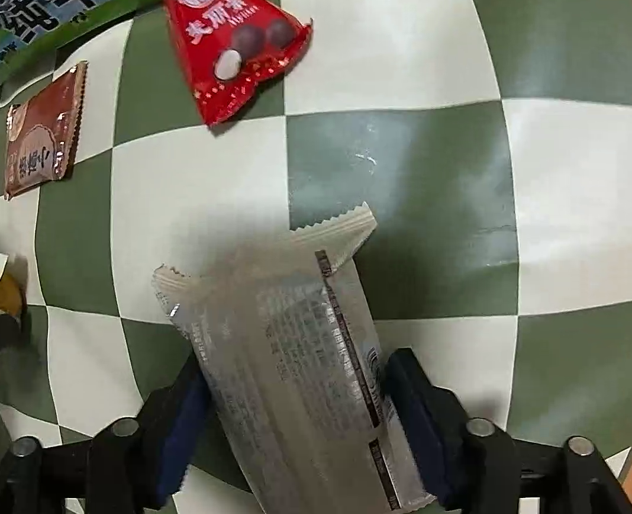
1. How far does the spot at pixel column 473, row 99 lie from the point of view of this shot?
105 millimeters
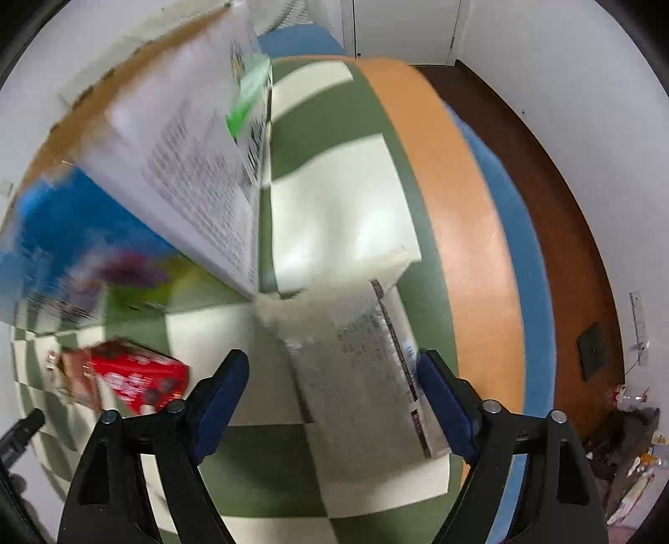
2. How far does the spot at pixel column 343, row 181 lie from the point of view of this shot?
136 millimeters
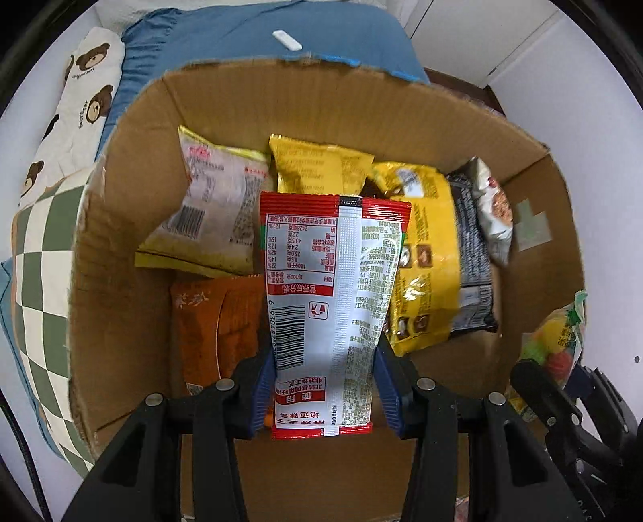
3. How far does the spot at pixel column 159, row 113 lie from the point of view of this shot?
116 millimeters
